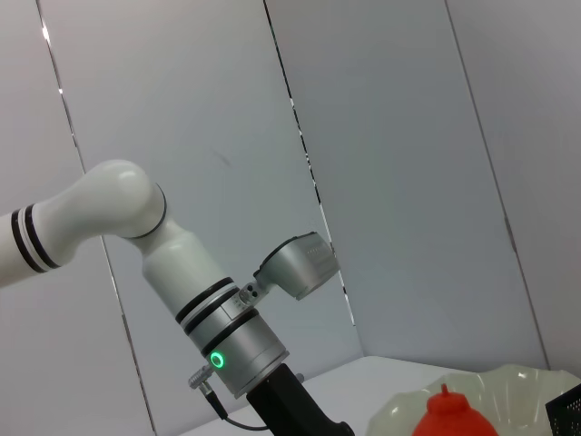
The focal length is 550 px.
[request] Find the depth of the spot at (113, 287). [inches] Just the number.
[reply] 35.5
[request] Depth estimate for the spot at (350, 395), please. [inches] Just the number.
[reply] 33.6
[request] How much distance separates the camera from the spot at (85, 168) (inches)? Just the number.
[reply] 35.5
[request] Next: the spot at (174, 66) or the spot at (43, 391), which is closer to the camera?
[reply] spot at (43, 391)
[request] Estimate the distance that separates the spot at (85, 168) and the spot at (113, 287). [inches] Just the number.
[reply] 7.8
